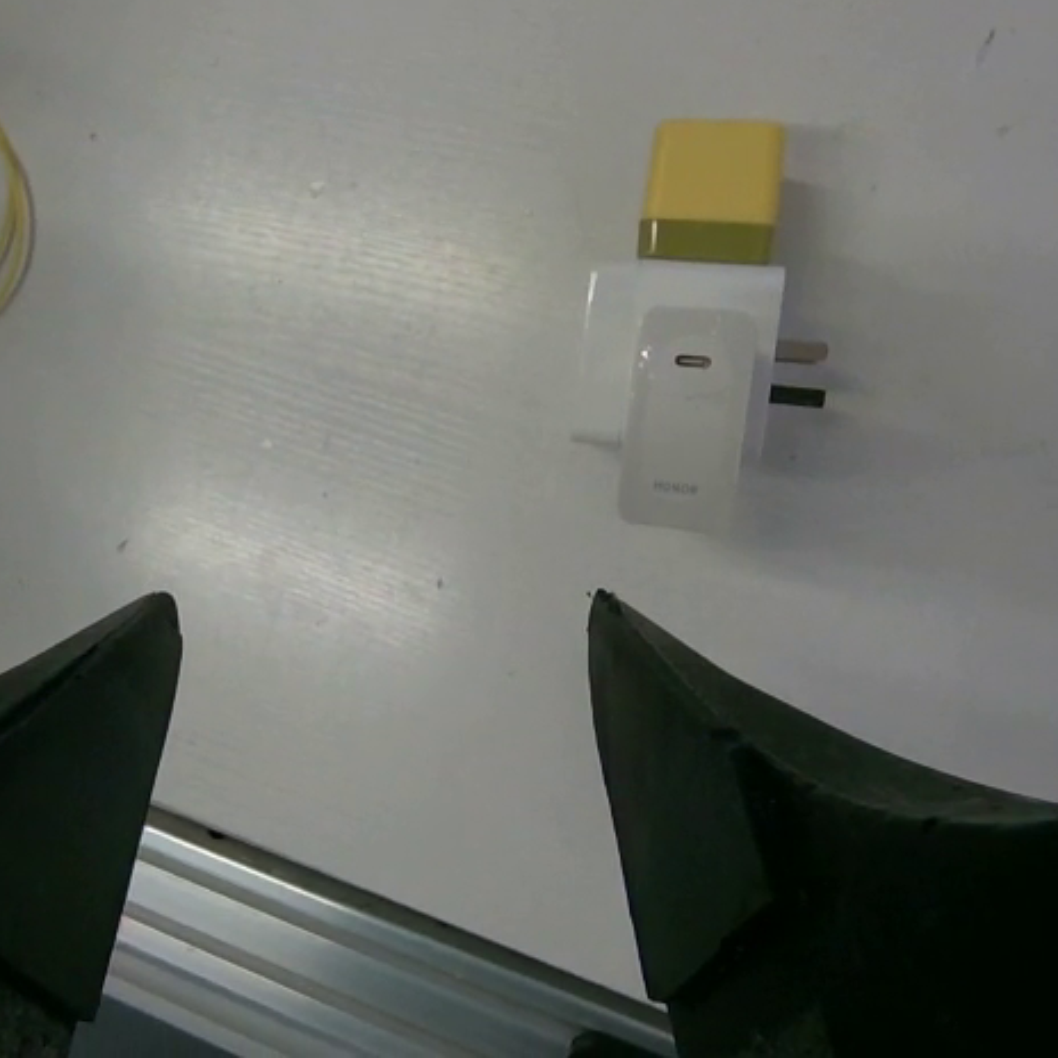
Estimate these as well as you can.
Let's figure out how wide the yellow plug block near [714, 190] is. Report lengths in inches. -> 1.5 in
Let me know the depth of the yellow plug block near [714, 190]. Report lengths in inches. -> 10.9 in
